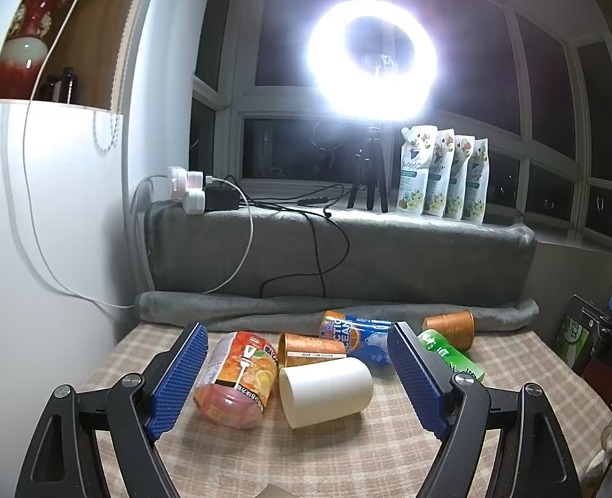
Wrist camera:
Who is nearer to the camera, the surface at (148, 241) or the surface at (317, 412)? Of the two, the surface at (148, 241) and the surface at (317, 412), the one nearest the camera is the surface at (317, 412).
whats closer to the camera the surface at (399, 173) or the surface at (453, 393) For the surface at (399, 173) versus the surface at (453, 393), closer to the camera is the surface at (453, 393).
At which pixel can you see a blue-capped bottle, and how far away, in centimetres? This image doesn't seem to have a blue-capped bottle in it.
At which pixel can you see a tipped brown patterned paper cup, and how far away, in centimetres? (310, 349), 31.5 centimeters
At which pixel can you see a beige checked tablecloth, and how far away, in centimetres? (303, 465), 20.5 centimeters
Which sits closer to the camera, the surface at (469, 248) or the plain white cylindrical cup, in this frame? Of the surface at (469, 248) and the plain white cylindrical cup, the shallower in depth is the plain white cylindrical cup.
